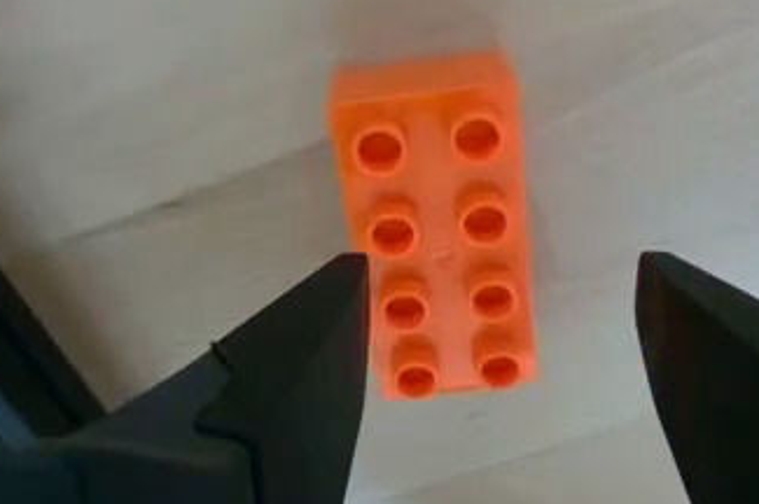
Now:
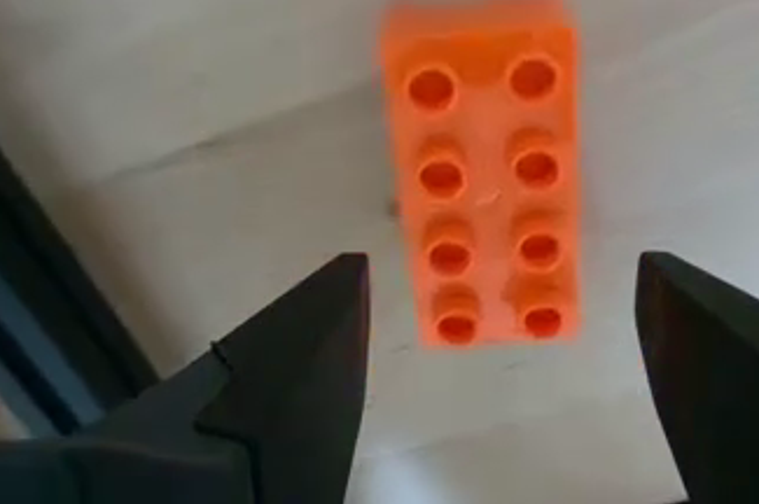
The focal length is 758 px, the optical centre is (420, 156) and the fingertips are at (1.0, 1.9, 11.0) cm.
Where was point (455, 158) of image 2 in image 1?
[405, 214]
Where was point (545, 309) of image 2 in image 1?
[501, 358]
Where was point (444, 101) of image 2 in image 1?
[392, 160]
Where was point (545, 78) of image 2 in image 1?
[489, 135]
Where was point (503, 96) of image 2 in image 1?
[449, 154]
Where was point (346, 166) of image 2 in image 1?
[302, 223]
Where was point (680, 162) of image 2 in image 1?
[629, 208]
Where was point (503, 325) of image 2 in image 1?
[461, 375]
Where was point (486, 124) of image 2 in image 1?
[435, 181]
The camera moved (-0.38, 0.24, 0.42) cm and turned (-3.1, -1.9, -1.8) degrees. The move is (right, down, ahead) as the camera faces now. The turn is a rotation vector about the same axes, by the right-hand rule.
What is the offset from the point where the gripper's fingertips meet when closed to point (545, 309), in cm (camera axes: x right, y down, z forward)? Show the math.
In image 1: (501, 358)
Lens distortion: small
Corrected for the turn = (501, 358) rotated by (3.1, 1.9, 1.8) degrees = (520, 318)
Parallax in x = 520 - 545 = -25 px
Pixels from centre = 520 - 420 = 100 px
Depth = (focal length · move right - pixels from centre · move ahead) / parallax = (758 · (-0.38) - 100 · 0.42) / (-25) = (-288.04 - 42) / (-25) = -330.04 / (-25) = 13.2 cm
Right of the camera = (x - centre x) · depth / focal length = (545 - 420) · 13.2 / 758 = 2.2 cm
Down from the camera = (y - centre y) · depth / focal length = (309 - 156) · 13.2 / 758 = 2.7 cm
Offset = (right, down, depth) - fingertips = (2.2, 2.7, 13.2) - (1.0, 1.9, 11.0) = (1.2, 0.8, 2.2) cm
If I closed now, would that point be between the fingertips? no
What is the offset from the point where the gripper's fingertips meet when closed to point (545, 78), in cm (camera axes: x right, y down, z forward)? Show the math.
In image 1: (489, 135)
Lens distortion: small
Corrected for the turn = (489, 135) rotated by (3.1, 1.9, 1.8) degrees = (516, 96)
Parallax in x = 516 - 545 = -29 px
Pixels from centre = 516 - 420 = 96 px
Depth = (focal length · move right - pixels from centre · move ahead) / parallax = (758 · (-0.38) - 96 · 0.42) / (-29) = (-288.04 - 40.32) / (-29) = -328.36 / (-29) = 11.3 cm
Right of the camera = (x - centre x) · depth / focal length = (545 - 420) · 11.3 / 758 = 1.9 cm
Down from the camera = (y - centre y) · depth / focal length = (78 - 156) · 11.3 / 758 = -1.2 cm
Offset = (right, down, depth) - fingertips = (1.9, -1.2, 11.3) - (1.0, 1.9, 11.0) = (0.9, -3.1, 0.3) cm
If I closed now, would that point be between the fingertips? no
